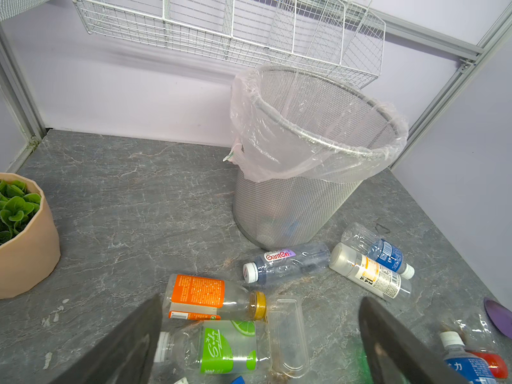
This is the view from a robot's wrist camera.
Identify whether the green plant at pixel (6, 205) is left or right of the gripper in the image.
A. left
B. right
A
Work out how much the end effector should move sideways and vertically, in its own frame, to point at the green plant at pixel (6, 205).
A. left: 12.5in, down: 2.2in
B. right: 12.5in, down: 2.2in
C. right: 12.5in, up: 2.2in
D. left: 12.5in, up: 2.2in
A
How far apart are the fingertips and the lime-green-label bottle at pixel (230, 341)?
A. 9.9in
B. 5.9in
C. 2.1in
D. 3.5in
A
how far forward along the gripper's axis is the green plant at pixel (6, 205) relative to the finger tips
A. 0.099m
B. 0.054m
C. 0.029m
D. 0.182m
D
